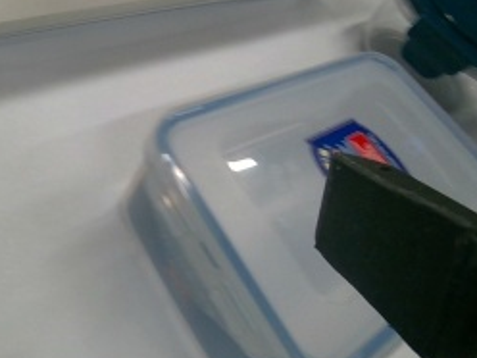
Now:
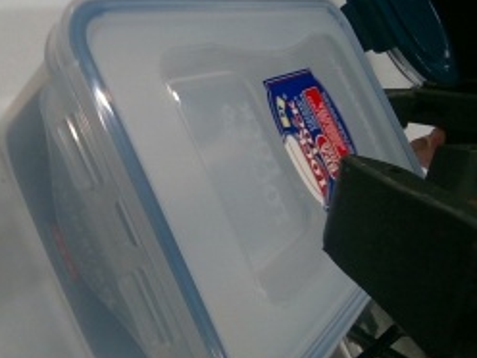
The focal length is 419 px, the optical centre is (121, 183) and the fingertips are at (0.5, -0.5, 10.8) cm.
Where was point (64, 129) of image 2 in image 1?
[161, 201]
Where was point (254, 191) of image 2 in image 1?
[306, 222]
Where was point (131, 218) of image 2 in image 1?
[212, 251]
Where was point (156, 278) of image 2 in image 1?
[234, 288]
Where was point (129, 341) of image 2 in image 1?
[228, 339]
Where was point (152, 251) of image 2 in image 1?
[228, 270]
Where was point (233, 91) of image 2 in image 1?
[279, 153]
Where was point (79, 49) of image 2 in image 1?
[163, 150]
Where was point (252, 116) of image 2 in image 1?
[297, 169]
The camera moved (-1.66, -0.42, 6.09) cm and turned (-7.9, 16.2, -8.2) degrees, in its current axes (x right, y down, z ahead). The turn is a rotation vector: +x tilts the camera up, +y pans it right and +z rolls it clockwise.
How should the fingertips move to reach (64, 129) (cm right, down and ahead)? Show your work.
In image 1: (161, 201)
Lens distortion: small
Without the rotation = (161, 201) rotated by (7.9, -16.2, 8.2) degrees = (43, 140)
Disparity in x = 43 - 64 = -21 px
Pixels from centre = 43 - 121 = -78 px
Depth = (focal length * move right - pixels from centre * move ahead) / disparity = (419 * (-1.66) - (-78) * 6.09) / (-21) = (-695.54 - (-475.02)) / (-21) = -220.52 / (-21) = 10.5 cm
Right of the camera = (x - centre x) * depth / focal length = (64 - 121) * 10.5 / 419 = -1.4 cm
Down from the camera = (y - centre y) * depth / focal length = (129 - 183) * 10.5 / 419 = -1.4 cm
From the fingertips = (right, down, depth) - fingertips = (-1.4, -1.4, 10.5) - (0.5, -0.5, 10.8) = (-1.9, -0.9, -0.3) cm
Between the fingers? yes
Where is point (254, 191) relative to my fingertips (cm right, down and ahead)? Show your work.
In image 1: (306, 222)
Lens distortion: small
Without the rotation = (306, 222) rotated by (7.9, -16.2, 8.2) degrees = (174, 179)
Disparity in x = 174 - 254 = -80 px
Pixels from centre = 174 - 121 = 53 px
Depth = (focal length * move right - pixels from centre * move ahead) / disparity = (419 * (-1.66) - 53 * 6.09) / (-80) = (-695.54 - 322.77) / (-80) = -1018.31 / (-80) = 12.7 cm
Right of the camera = (x - centre x) * depth / focal length = (254 - 121) * 12.7 / 419 = 4.0 cm
Down from the camera = (y - centre y) * depth / focal length = (191 - 183) * 12.7 / 419 = 0.2 cm
From the fingertips = (right, down, depth) - fingertips = (4.0, 0.2, 12.7) - (0.5, -0.5, 10.8) = (3.5, 0.7, 1.9) cm
Between the fingers? no
